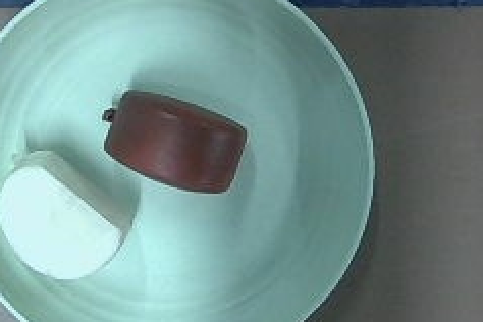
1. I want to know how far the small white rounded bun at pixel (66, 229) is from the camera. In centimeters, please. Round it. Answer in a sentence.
The range from the camera to the small white rounded bun at pixel (66, 229) is 44 centimeters.
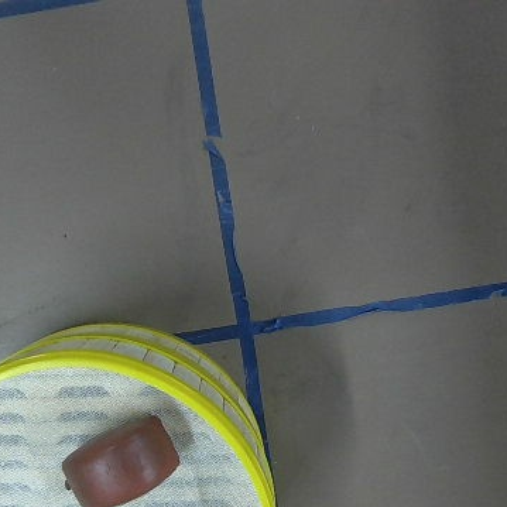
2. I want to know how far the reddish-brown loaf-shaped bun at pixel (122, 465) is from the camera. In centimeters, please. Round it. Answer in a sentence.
The range from the camera to the reddish-brown loaf-shaped bun at pixel (122, 465) is 36 centimeters.
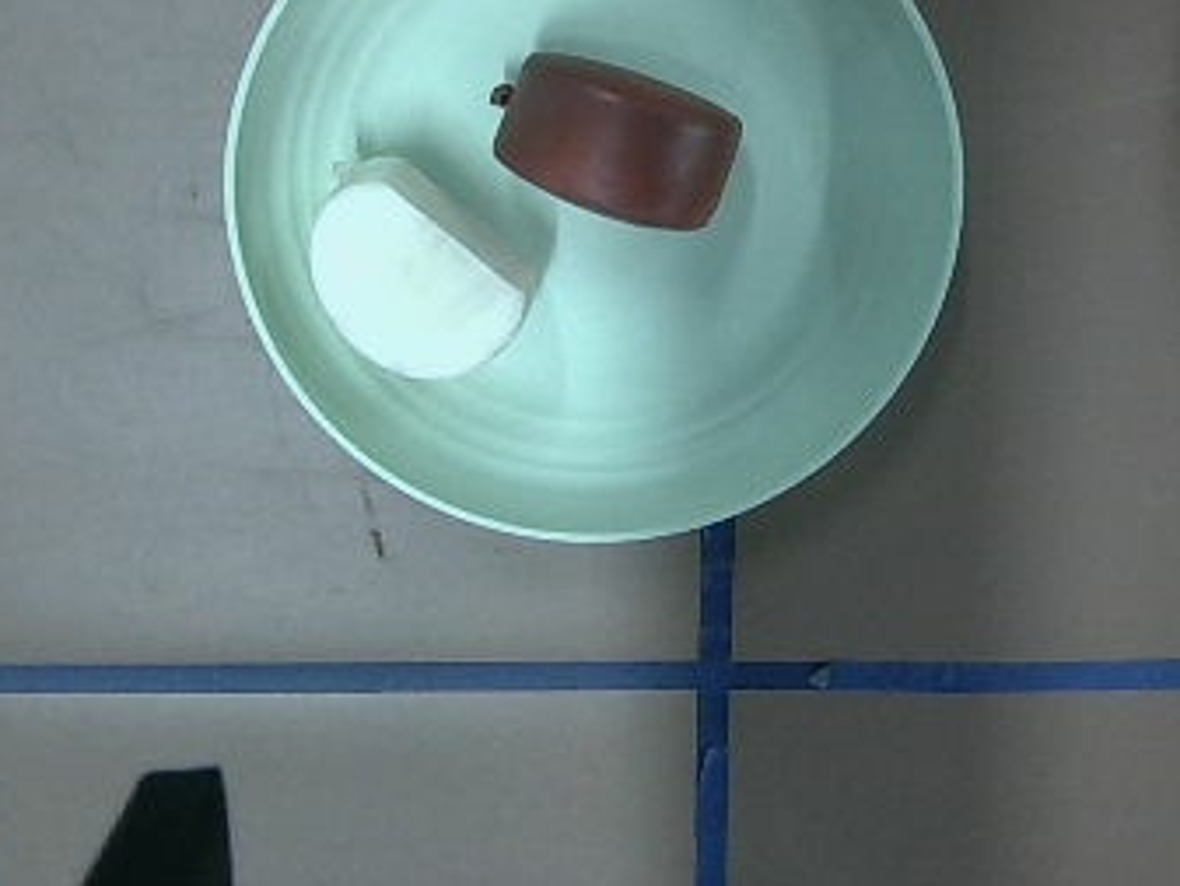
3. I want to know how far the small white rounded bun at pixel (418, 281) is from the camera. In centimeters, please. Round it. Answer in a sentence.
The range from the camera to the small white rounded bun at pixel (418, 281) is 43 centimeters.
